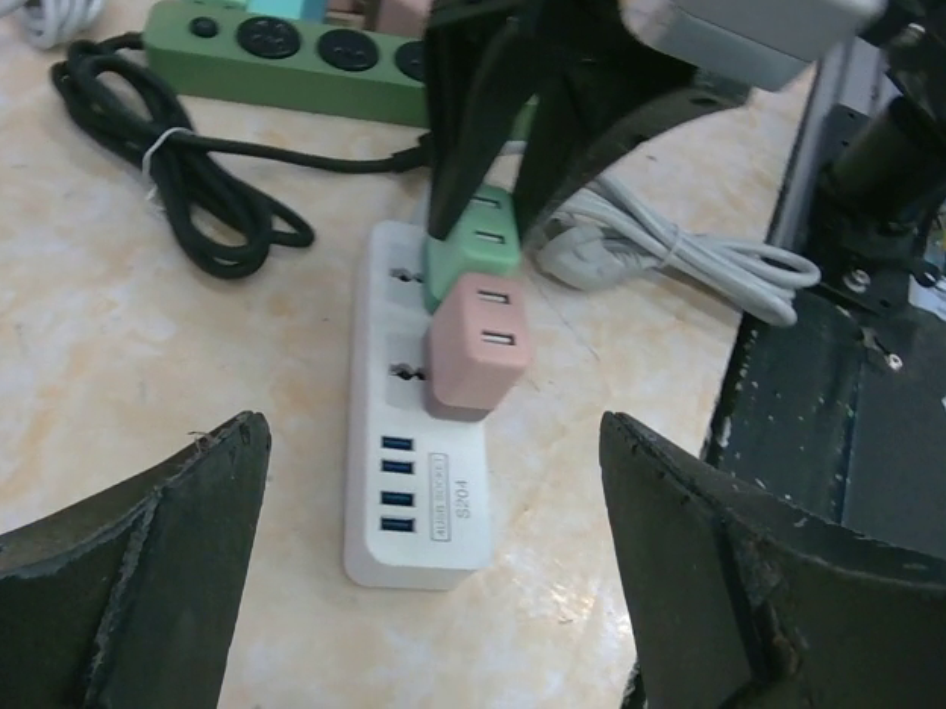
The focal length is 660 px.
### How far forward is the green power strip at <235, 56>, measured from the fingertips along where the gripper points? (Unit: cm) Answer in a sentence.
The remaining forward travel before the fingers are even with the green power strip at <235, 56> is 26.9 centimetres.

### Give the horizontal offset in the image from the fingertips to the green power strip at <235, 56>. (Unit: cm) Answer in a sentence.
The lateral move that lines the hand up with the green power strip at <235, 56> is 10.8 centimetres left.

